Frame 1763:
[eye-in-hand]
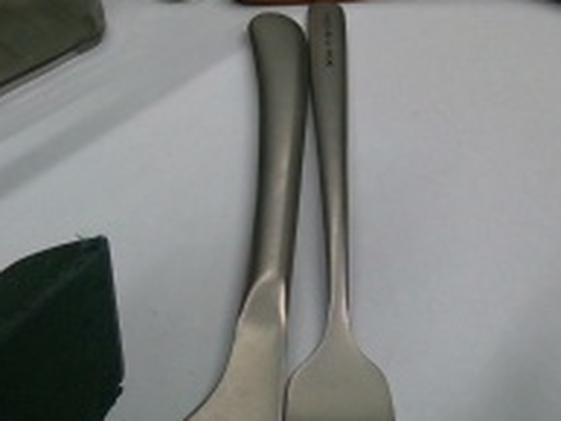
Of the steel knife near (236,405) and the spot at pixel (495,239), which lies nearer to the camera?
the steel knife near (236,405)
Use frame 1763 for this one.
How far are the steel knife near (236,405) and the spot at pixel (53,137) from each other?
9.5cm
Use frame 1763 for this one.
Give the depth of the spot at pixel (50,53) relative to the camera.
19.9cm
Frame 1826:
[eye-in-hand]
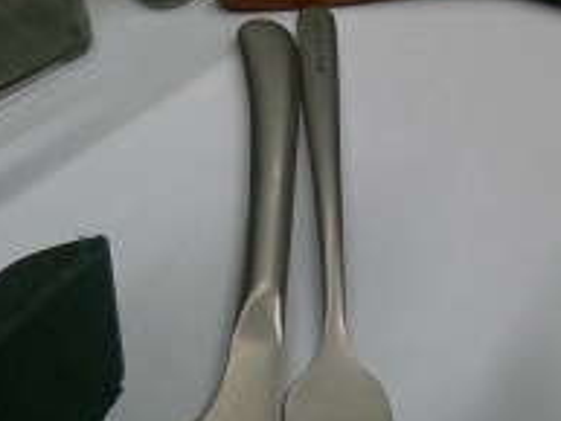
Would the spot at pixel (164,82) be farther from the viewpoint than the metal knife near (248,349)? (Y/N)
Y
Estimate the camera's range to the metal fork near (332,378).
13.9cm
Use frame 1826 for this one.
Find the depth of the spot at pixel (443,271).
15.8cm
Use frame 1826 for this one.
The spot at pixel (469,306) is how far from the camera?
15.1cm
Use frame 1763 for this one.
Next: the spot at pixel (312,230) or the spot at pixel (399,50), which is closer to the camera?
the spot at pixel (312,230)
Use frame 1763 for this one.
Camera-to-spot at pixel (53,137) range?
18.5cm
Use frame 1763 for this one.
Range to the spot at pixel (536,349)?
14.5cm
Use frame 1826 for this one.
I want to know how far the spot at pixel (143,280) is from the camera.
15.5cm
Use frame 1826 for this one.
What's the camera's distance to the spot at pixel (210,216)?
16.8cm
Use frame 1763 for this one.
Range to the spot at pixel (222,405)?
13.5cm
